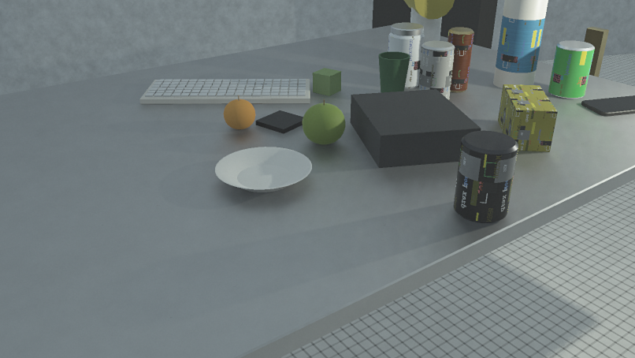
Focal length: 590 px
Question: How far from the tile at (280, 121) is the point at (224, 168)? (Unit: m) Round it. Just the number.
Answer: 0.23

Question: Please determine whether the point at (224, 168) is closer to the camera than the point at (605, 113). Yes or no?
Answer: yes

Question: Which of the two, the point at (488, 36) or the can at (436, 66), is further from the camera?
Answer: point at (488, 36)

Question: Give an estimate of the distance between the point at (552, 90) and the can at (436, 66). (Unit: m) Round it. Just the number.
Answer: 0.28

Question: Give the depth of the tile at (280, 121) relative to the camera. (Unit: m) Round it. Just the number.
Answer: 1.12

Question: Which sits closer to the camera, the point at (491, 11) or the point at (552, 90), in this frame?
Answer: point at (552, 90)

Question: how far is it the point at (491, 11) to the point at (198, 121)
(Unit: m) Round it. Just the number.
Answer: 1.46

